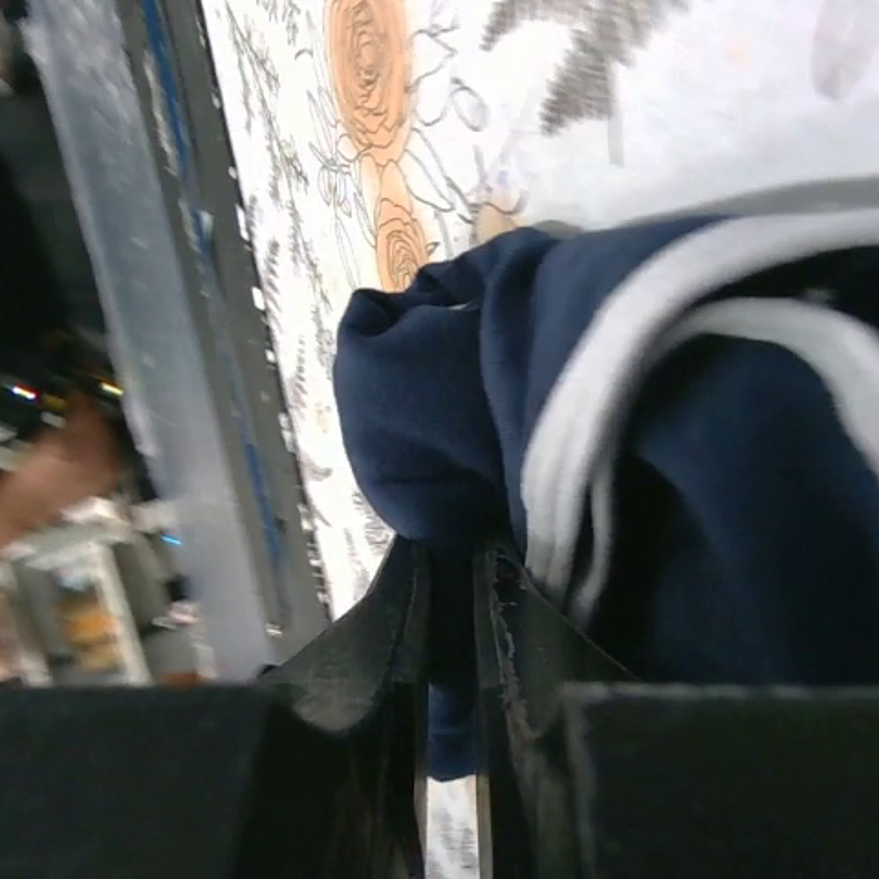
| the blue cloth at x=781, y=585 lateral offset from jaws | right 3.3 cm |
